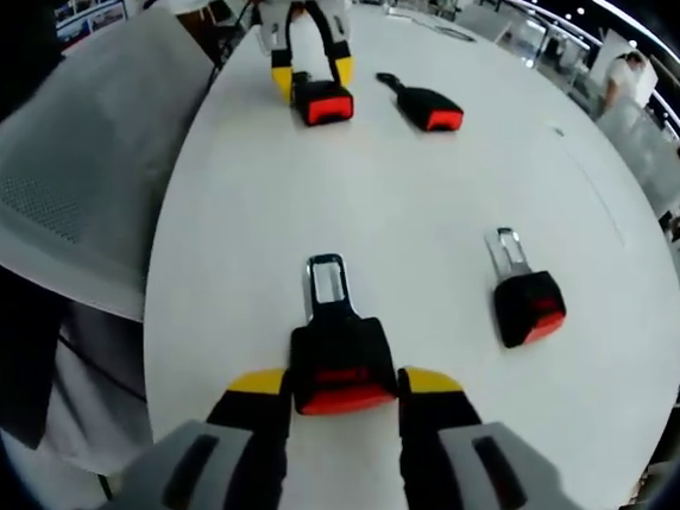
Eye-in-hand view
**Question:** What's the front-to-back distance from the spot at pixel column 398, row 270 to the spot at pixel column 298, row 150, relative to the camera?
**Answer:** 49 mm.

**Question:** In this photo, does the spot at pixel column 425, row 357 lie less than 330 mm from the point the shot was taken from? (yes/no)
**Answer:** Yes.

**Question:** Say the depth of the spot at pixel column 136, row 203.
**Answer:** 167 mm.

